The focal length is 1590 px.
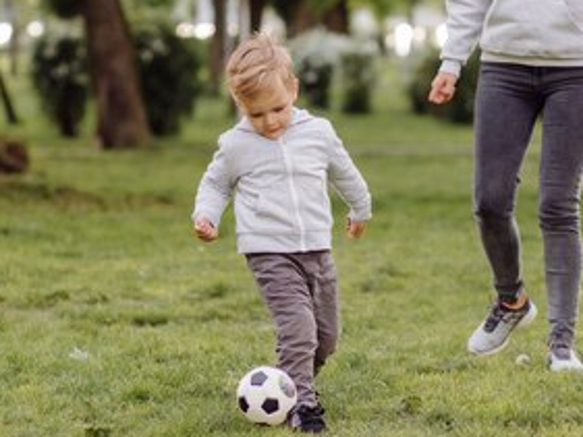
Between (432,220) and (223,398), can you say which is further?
(432,220)

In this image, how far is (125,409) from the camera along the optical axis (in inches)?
223

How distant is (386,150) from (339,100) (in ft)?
33.9

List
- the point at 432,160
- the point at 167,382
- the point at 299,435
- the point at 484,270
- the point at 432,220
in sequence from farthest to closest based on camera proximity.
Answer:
1. the point at 432,160
2. the point at 432,220
3. the point at 484,270
4. the point at 167,382
5. the point at 299,435

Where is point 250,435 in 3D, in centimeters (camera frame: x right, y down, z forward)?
(-13, 71, 521)

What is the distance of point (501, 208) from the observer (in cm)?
606

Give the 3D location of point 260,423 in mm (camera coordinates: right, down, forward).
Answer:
(-103, 678, 5305)

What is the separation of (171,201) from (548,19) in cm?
770

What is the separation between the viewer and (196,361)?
655 cm

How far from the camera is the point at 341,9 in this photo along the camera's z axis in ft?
137

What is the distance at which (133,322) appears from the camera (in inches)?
303

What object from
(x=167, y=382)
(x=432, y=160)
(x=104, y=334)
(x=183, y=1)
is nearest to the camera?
(x=167, y=382)

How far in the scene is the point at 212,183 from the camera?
5.46 meters

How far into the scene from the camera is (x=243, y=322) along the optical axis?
7664 millimetres

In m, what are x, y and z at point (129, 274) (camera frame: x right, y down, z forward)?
(-0.93, 0.32, 9.17)

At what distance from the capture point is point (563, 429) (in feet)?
17.1

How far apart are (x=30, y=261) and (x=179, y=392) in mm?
3804

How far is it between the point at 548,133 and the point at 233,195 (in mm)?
1233

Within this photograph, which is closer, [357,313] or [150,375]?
[150,375]

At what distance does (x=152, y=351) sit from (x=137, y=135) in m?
13.5

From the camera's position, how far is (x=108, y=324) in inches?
300

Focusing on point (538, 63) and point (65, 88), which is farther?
point (65, 88)

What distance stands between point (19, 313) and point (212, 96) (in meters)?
29.8
